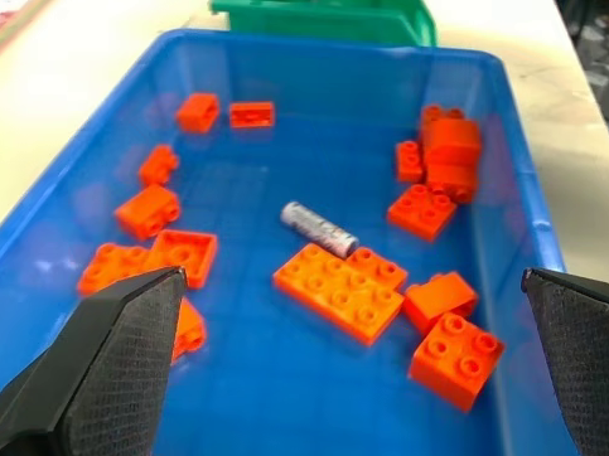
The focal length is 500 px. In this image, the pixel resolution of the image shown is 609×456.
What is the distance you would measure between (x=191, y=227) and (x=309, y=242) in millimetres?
69

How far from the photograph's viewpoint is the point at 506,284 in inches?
8.83

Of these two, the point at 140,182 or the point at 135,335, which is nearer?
the point at 135,335

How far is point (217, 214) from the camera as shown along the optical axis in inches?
11.63

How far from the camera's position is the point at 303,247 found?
27.6 cm

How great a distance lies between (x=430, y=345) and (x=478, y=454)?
46 mm

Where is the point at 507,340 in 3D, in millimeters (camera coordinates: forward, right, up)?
(212, 88, -49)

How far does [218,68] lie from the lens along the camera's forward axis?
35.8cm

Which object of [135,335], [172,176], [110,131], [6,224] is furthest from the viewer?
[172,176]

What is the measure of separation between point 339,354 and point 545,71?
38.0cm

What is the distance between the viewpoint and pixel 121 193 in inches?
11.22

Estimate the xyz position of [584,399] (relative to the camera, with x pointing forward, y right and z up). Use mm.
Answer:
(77, 45, -27)

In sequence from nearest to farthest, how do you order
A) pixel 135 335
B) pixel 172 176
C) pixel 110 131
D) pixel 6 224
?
pixel 135 335 < pixel 6 224 < pixel 110 131 < pixel 172 176

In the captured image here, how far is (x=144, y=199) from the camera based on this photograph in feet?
0.917

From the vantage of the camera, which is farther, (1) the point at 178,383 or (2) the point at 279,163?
(2) the point at 279,163

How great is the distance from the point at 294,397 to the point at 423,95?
234 mm

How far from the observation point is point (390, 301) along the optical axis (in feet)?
0.770

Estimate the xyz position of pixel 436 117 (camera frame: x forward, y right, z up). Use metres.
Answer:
(0.337, 0.089, 0.074)

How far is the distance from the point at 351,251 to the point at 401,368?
2.75 inches

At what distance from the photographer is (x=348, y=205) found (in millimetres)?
302

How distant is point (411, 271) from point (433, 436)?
8.9 centimetres

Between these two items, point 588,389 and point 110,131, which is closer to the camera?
point 588,389

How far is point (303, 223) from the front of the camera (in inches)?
10.86
